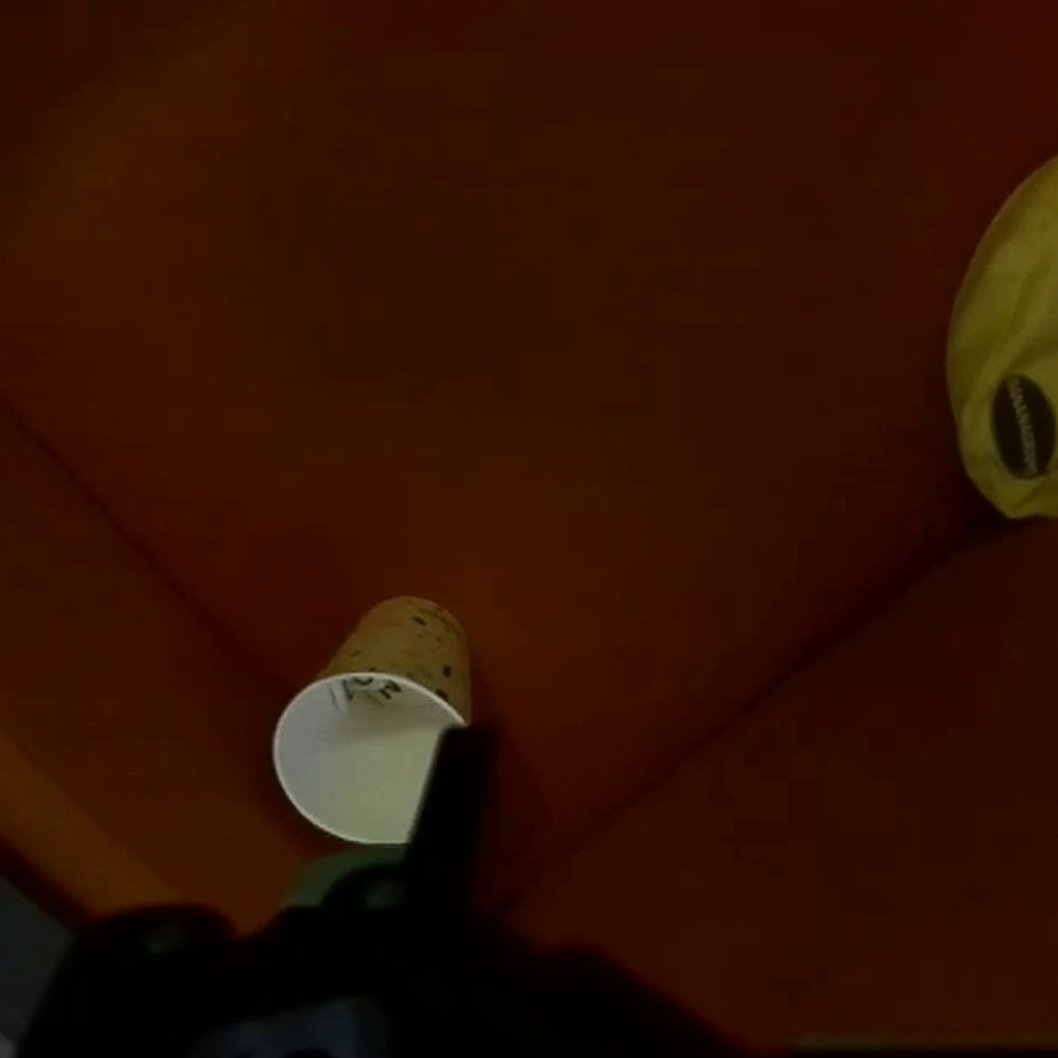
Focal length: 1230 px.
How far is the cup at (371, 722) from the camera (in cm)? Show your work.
True size ≈ 12.2 cm
Edges: (319, 827), (433, 602)
Size in pixels = √((433 - 319)² + (827 - 602)²) = 252 px
Depth = focal length × true size / size in pixels = 1230 × 12.2 / 252 = 59.5 cm
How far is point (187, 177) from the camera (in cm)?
55.0
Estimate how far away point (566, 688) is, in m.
0.66
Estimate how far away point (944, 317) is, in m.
0.61
